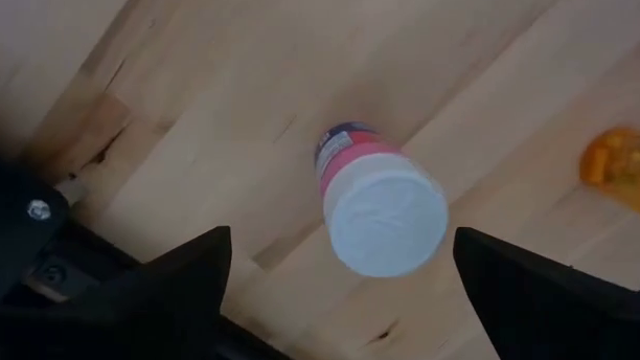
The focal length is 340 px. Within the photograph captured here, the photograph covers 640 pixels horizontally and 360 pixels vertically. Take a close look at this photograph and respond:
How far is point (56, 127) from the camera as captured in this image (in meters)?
0.17

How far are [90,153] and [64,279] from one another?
67 millimetres

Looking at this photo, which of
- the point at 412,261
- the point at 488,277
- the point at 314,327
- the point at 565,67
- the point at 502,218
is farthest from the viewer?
the point at 314,327

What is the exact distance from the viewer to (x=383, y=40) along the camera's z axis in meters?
0.16

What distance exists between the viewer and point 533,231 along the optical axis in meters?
0.21

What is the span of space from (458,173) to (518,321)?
0.401 feet

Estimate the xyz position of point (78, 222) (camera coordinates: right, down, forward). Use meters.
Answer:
(-0.134, 0.024, 0.185)

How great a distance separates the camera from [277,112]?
17.1 centimetres

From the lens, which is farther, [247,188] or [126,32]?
[247,188]

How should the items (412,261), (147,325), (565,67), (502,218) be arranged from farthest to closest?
(502,218) > (565,67) > (412,261) > (147,325)

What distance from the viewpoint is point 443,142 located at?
18.4 centimetres

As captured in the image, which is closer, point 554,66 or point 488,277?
point 488,277

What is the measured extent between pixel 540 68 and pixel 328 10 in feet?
0.37

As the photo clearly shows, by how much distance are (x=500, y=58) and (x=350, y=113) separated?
79 millimetres

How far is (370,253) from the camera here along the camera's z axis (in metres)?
0.11

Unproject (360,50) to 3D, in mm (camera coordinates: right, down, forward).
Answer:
(19, -62, 163)

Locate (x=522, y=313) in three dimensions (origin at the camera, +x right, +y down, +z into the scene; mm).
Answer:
(47, 31, 77)

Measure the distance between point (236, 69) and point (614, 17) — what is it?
18.6 centimetres

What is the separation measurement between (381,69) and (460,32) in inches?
1.63

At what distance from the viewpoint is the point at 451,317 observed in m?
0.23

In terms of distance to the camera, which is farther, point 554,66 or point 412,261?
point 554,66

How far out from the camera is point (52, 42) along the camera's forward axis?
15.2cm

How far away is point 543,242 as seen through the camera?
21.3 cm
